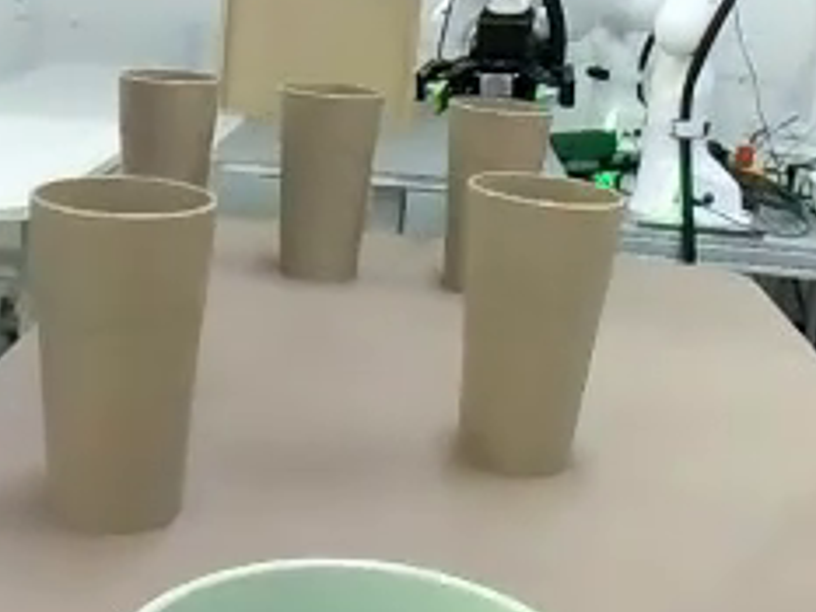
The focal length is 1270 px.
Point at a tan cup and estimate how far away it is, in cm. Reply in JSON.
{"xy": [113, 243], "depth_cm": 54.4}
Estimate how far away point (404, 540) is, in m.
0.614
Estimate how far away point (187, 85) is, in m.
1.025
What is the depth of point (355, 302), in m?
1.004
